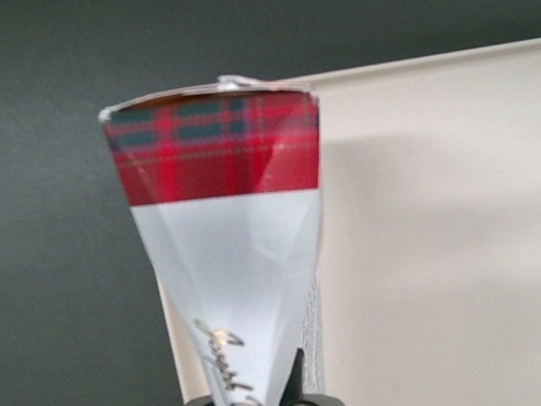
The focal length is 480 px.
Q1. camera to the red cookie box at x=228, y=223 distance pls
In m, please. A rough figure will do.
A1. 0.10 m

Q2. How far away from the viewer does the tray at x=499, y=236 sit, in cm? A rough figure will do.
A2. 30 cm

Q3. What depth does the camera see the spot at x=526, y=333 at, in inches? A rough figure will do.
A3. 12 in

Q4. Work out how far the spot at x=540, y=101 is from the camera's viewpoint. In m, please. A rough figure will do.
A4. 0.30 m

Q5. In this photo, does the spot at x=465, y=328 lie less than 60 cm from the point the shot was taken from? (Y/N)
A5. Y

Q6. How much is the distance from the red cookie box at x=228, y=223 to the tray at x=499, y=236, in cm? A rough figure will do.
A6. 26 cm

